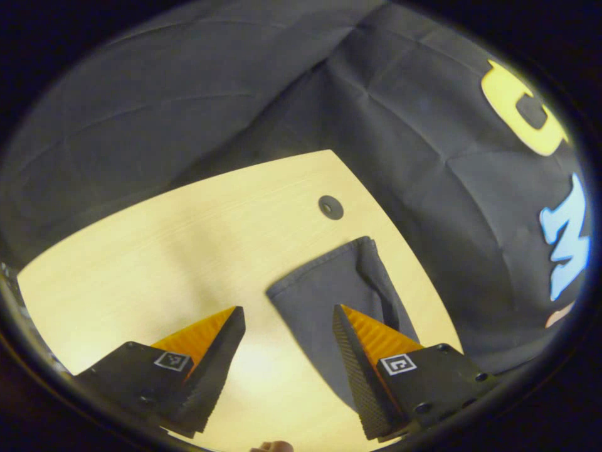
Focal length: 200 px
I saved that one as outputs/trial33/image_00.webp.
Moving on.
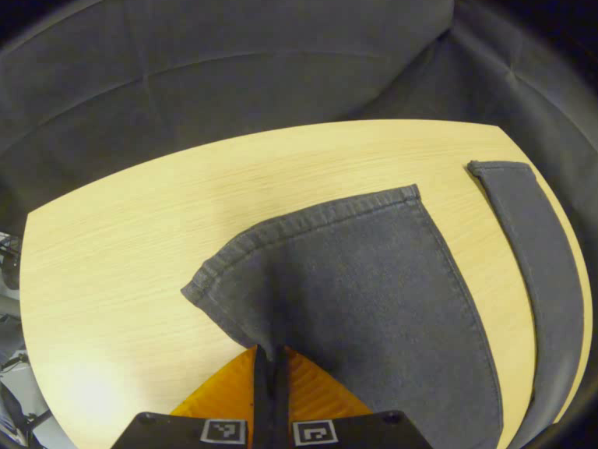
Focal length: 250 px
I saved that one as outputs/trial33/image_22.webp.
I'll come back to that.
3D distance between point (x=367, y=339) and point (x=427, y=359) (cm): 5.2
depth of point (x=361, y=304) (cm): 14.4
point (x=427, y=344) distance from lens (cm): 13.4
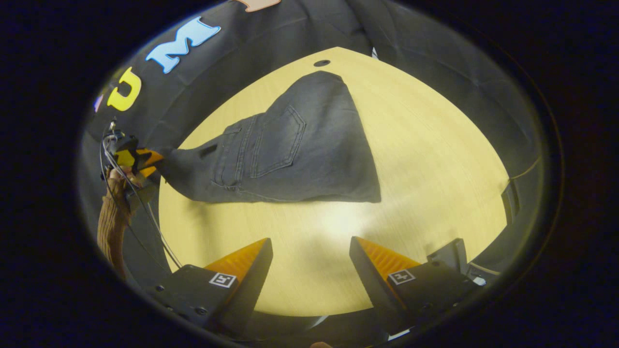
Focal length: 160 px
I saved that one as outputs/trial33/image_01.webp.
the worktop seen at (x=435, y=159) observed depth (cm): 16.9
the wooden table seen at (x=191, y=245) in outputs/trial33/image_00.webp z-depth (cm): 23.3
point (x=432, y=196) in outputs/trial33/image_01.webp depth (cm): 15.7
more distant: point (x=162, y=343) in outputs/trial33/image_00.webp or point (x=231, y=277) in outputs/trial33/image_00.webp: point (x=231, y=277) in outputs/trial33/image_00.webp
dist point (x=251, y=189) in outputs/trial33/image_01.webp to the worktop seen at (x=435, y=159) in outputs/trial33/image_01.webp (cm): 28.8
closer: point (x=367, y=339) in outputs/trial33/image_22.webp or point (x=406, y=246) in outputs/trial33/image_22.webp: point (x=367, y=339) in outputs/trial33/image_22.webp
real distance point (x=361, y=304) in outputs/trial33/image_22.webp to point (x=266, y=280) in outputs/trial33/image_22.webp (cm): 6.2
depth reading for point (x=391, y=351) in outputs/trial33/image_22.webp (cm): 13.0
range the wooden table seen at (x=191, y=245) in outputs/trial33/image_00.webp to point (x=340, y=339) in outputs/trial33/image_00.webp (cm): 21.7
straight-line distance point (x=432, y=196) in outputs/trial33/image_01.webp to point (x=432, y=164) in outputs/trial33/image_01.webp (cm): 5.4
